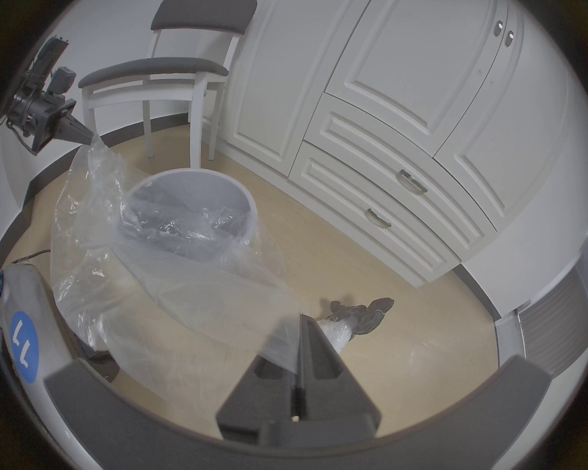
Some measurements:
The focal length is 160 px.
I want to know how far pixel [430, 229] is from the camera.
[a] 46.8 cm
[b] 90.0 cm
[a] 46.8 cm
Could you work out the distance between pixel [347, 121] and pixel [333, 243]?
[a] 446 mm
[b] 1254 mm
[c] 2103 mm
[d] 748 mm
[a] 446 mm
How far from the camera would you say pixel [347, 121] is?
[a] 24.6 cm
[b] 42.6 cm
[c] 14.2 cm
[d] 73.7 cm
[b] 42.6 cm
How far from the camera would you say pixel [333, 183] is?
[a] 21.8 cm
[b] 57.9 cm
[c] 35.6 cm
[b] 57.9 cm
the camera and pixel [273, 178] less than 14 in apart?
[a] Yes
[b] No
[b] No
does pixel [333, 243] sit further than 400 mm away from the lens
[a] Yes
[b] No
[a] Yes
